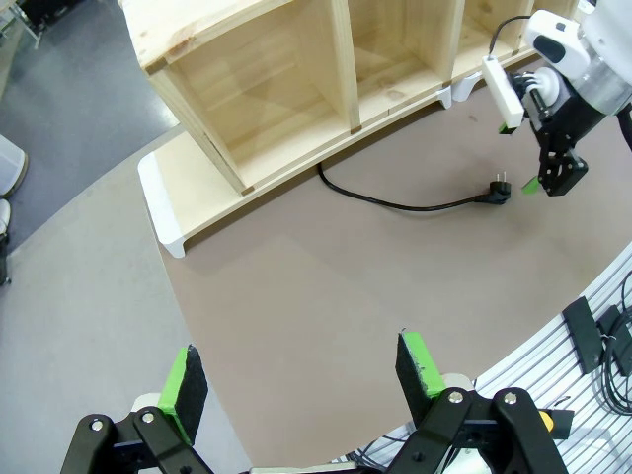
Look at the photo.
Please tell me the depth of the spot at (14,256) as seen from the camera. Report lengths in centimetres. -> ~165 centimetres.
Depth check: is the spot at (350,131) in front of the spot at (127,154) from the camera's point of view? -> Yes.
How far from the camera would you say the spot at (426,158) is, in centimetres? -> ~57 centimetres.
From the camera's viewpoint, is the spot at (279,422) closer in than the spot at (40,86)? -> Yes.
